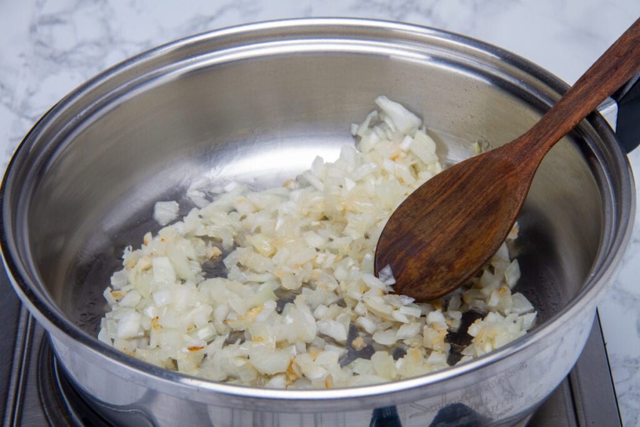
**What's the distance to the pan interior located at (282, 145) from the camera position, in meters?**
0.53

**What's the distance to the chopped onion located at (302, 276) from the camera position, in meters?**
0.46

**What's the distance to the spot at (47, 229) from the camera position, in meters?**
0.46

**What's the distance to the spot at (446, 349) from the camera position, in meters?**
0.44

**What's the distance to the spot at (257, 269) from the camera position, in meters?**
0.47

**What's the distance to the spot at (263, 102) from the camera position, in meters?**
0.52

